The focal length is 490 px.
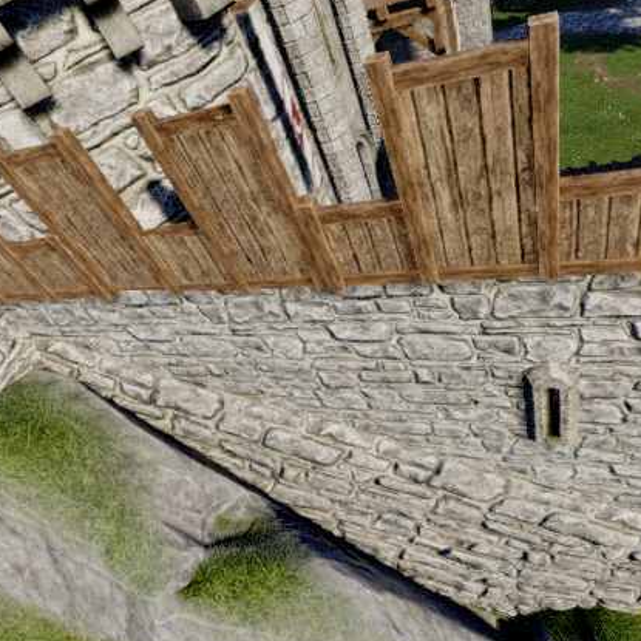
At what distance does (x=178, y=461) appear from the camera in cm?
789

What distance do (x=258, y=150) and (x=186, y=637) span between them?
6297 mm

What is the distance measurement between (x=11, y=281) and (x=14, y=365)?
1612 millimetres

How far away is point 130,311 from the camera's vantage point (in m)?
6.47

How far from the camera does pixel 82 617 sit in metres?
7.13

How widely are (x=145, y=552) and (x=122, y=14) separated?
6495 millimetres

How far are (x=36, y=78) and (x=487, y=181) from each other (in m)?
4.39

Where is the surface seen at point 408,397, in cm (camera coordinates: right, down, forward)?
(113, 95, 660)

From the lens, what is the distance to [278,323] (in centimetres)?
592

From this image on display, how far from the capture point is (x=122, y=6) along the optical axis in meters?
4.71

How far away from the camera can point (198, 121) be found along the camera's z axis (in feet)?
12.5

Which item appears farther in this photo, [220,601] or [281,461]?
[281,461]

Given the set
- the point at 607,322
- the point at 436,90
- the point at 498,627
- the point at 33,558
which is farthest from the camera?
the point at 498,627

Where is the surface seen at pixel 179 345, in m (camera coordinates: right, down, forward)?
(-1.96, 0.30, 6.89)

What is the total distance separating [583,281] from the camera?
433 centimetres

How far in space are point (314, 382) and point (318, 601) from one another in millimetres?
3130

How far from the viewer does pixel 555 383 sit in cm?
548

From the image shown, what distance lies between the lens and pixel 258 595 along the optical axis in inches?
283

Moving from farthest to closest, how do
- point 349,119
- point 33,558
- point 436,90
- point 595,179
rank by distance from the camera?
point 349,119
point 33,558
point 595,179
point 436,90

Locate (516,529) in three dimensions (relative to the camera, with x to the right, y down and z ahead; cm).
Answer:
(312, 326, 844)

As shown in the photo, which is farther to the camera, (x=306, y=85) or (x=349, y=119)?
(x=349, y=119)

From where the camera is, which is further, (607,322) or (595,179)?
(607,322)

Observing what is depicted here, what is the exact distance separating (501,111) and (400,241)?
1.45 m
